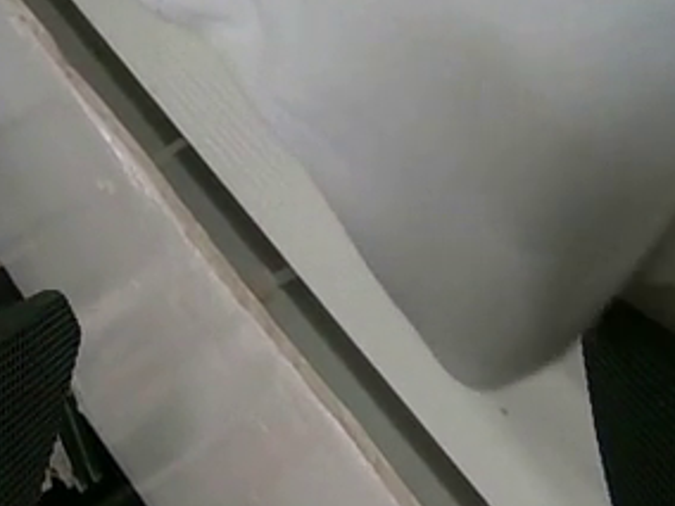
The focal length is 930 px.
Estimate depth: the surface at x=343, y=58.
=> Around 172 millimetres
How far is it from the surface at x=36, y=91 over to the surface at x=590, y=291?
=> Around 281 millimetres
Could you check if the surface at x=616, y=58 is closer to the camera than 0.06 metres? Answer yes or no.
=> No
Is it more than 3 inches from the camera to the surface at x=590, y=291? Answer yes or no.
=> Yes
